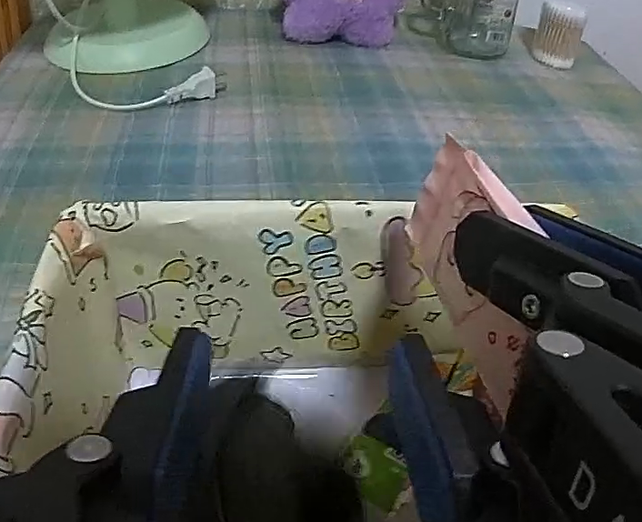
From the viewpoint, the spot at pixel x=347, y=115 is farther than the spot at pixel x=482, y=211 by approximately 31.2 centimetres.
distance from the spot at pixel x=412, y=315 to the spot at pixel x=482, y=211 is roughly 10.1 centimetres
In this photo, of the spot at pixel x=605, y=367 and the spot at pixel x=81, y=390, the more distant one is the spot at pixel x=81, y=390.
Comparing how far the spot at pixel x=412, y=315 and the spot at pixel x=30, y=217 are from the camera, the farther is the spot at pixel x=30, y=217.
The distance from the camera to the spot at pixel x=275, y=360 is 23.8 centimetres.
